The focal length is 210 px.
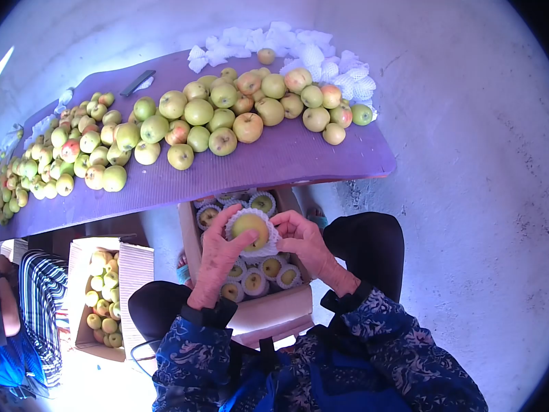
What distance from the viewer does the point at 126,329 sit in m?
0.424

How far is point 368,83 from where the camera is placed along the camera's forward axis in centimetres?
50.2

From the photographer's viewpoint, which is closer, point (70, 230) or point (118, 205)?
point (118, 205)

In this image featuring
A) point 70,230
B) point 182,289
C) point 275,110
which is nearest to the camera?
point 182,289

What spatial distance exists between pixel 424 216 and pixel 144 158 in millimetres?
709

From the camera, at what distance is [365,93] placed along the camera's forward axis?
1.703ft

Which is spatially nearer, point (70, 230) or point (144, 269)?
point (144, 269)

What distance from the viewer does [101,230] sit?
0.796 meters

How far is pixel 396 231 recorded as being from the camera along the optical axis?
0.388 m

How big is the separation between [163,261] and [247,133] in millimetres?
638

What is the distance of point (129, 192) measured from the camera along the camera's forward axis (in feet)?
1.371

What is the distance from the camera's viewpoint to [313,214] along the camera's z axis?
890mm

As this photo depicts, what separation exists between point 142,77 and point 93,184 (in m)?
0.506

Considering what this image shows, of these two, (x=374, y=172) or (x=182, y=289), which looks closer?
(x=182, y=289)

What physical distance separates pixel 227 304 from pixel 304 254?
164 millimetres

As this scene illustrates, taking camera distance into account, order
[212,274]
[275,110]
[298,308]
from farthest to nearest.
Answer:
[298,308]
[275,110]
[212,274]

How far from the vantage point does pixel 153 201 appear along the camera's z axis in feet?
1.360

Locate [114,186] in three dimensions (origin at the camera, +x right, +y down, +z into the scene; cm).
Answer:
(-37.7, -5.0, 39.2)

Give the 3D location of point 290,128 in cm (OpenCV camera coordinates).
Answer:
(4.4, -20.1, 52.1)

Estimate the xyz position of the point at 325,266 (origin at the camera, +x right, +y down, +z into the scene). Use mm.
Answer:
(79, 93, 310)

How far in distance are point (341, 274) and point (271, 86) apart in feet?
1.445

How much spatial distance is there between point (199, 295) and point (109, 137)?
50.1 centimetres

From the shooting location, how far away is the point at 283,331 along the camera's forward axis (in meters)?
0.693
